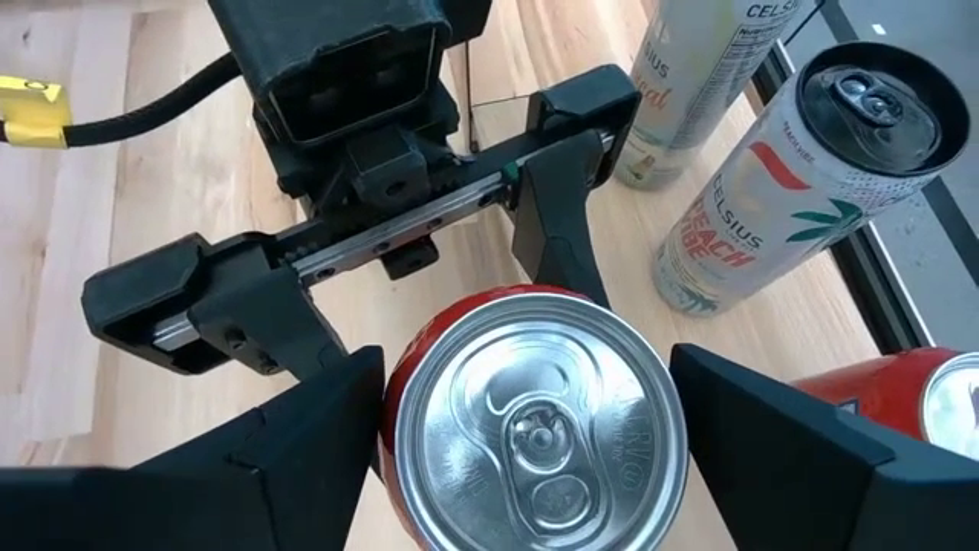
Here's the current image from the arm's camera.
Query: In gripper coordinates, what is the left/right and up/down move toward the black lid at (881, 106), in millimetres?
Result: right by 122 millimetres; up by 52 millimetres
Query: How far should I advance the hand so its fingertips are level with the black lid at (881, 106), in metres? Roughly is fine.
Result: 0.08 metres
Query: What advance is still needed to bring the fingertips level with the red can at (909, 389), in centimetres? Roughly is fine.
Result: 5 centimetres
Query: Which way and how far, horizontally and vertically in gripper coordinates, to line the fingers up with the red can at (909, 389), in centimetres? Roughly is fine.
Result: right by 14 centimetres; down by 4 centimetres
